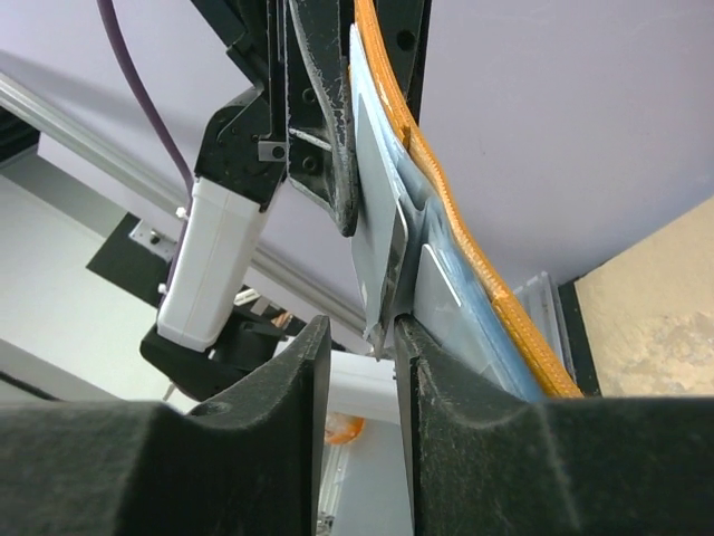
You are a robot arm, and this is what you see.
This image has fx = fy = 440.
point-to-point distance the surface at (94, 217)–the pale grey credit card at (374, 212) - 136.6 inches
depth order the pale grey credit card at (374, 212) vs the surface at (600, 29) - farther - the surface at (600, 29)
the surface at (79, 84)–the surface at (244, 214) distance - 19.0 inches
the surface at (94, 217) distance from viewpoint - 119.1 inches
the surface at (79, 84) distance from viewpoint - 24.5 inches
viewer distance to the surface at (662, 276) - 20.4 inches
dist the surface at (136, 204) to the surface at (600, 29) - 36.7 inches
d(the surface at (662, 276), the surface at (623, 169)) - 5.7 inches
